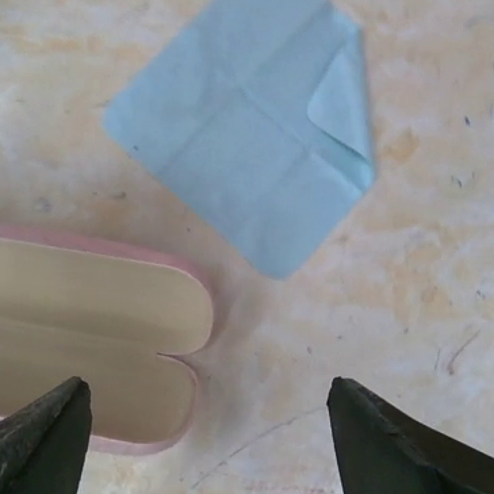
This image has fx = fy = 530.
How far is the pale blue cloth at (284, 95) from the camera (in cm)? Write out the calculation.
Actual span ≈ 13.5 cm
Opposite edges: (188, 203), (351, 22)
Span in the image = √((351 - 188)² + (203 - 22)²) = 244 px
Distance = focal length · actual span / span in the image = 530 · 13.5 / 244 = 29.3 cm
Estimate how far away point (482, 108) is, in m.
0.283
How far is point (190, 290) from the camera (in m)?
0.245
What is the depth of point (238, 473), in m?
0.271
